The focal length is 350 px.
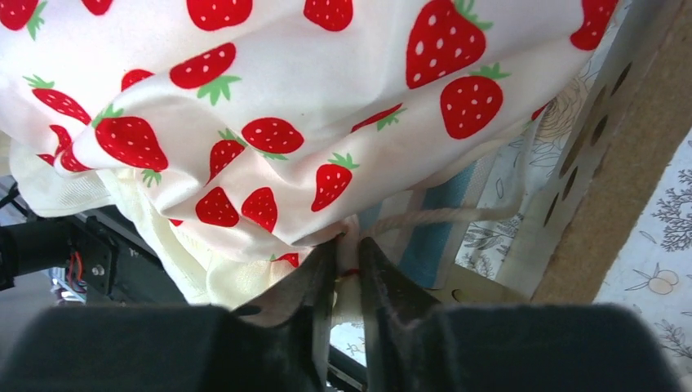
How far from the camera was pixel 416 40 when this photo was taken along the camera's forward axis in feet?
0.231

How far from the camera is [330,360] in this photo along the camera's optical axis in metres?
0.310

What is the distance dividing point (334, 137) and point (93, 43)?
0.070 metres

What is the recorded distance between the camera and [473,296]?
145mm

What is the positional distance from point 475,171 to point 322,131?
0.075 m

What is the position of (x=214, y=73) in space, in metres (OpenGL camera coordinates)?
(-0.031, 0.029, -0.079)

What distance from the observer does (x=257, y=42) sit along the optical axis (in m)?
0.078

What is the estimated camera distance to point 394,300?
0.080 meters

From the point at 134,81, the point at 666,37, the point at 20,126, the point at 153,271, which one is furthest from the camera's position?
the point at 153,271

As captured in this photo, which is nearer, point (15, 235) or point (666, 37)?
point (666, 37)

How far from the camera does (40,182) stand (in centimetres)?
20.9

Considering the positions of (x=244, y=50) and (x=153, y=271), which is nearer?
(x=244, y=50)

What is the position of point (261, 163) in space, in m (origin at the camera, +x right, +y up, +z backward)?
(-0.026, 0.011, -0.106)

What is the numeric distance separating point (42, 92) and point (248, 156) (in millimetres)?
69

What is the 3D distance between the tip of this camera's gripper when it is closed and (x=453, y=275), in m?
0.048

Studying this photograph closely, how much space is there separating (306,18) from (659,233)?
0.746 feet

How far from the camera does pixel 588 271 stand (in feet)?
0.281

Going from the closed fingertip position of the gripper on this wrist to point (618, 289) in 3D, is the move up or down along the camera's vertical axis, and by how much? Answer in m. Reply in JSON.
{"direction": "down", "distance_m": 0.035}

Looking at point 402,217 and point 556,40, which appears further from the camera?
point 402,217

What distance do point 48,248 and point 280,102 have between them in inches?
19.82

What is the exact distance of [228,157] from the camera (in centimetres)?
10.2

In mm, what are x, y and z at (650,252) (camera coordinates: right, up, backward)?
(172, -30, -199)

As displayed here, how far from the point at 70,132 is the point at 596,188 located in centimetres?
16.9

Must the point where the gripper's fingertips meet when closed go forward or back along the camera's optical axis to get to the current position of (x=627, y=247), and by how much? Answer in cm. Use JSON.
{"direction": "forward", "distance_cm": 5.5}

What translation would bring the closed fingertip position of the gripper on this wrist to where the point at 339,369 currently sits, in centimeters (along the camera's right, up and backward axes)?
(-0.7, -13.0, -15.8)

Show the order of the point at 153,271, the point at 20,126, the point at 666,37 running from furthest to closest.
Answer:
the point at 153,271, the point at 20,126, the point at 666,37

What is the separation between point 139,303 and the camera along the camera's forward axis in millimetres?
418
